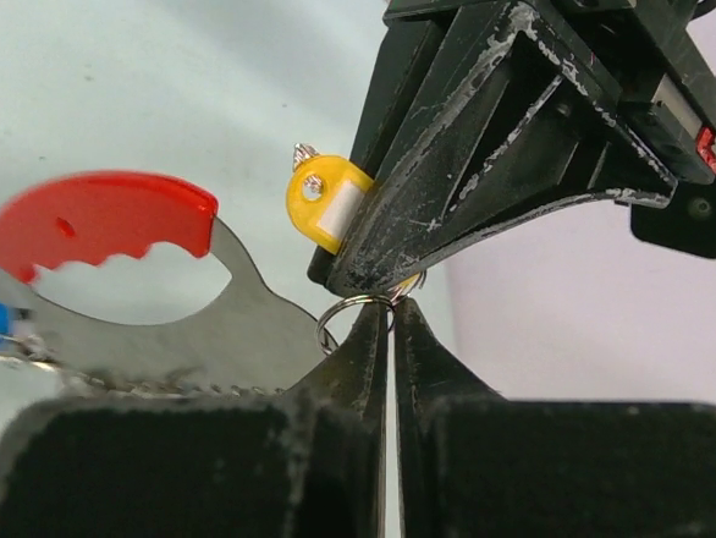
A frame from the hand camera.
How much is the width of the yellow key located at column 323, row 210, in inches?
0.7 inches

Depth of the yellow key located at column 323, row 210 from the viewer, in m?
0.132 meters

